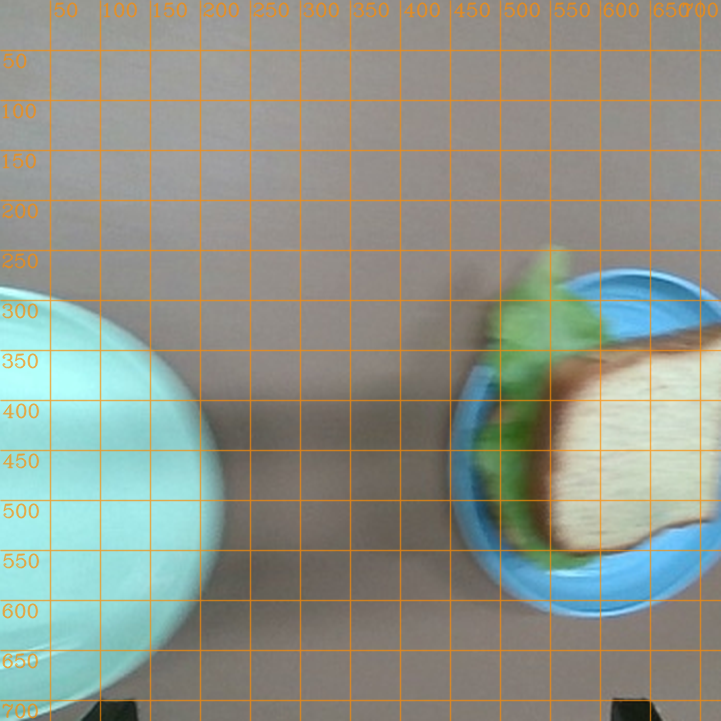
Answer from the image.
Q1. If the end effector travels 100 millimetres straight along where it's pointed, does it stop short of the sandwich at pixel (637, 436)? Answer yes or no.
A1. Yes

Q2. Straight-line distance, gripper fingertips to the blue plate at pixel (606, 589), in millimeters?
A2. Right now, the blue plate at pixel (606, 589) is 336 millimetres from the gripper tips.

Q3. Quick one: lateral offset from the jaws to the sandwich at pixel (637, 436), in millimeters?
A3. The off-center distance of the sandwich at pixel (637, 436) from the gripper centerline is 116 millimetres to the right.

